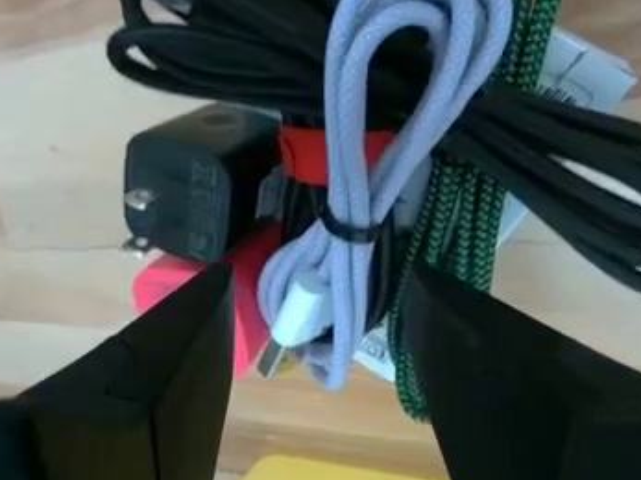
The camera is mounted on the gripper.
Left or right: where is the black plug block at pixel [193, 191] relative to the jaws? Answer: Left.
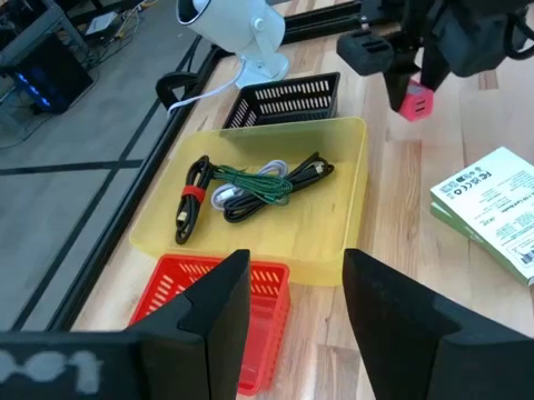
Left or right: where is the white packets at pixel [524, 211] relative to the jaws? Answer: Right.
